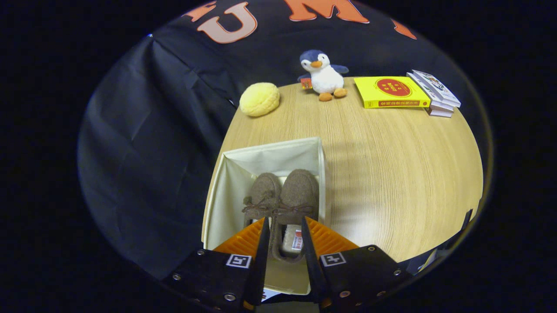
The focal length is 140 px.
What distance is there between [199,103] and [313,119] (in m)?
0.793

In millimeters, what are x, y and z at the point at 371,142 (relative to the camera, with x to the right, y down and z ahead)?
(244, -62, 340)

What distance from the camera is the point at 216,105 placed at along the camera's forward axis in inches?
34.23

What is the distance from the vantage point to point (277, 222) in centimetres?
22.3

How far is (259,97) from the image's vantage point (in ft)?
1.527

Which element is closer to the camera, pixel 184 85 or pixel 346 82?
pixel 346 82

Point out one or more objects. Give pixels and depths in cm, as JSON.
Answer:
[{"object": "round yellow plush ball", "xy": [260, 99], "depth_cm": 47.0}, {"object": "plush penguin", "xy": [324, 74], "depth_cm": 39.1}, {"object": "pale wooden counter", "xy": [391, 173], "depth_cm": 28.0}, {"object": "yellow book", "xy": [390, 91], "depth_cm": 32.5}, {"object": "open cream fabric storage box", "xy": [230, 191], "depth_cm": 27.8}]

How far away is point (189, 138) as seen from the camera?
0.757 meters

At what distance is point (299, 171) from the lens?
27.6 cm

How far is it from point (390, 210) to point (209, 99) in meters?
1.142

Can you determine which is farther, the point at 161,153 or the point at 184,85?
the point at 184,85

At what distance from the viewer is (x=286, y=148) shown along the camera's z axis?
0.736ft

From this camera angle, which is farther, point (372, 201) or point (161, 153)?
point (161, 153)

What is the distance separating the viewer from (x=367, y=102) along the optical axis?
0.364m

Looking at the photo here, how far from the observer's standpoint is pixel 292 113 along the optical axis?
1.652 feet

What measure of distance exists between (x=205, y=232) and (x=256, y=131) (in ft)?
1.437

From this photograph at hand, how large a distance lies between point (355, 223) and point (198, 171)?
0.845m

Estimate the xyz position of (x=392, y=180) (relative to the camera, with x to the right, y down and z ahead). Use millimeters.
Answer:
(267, 50, 273)
